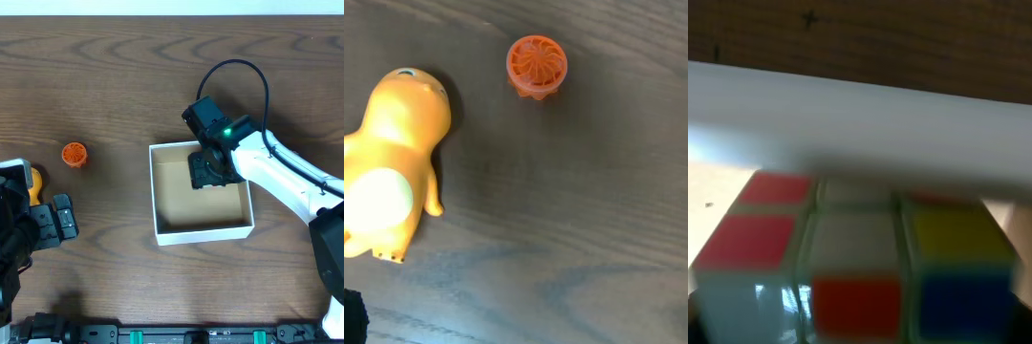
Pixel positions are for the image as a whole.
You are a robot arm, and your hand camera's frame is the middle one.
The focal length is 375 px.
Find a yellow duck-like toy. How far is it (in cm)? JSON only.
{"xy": [384, 167], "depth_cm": 24.5}
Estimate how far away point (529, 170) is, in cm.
32.1
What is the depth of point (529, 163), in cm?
32.2
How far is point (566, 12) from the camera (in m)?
0.353
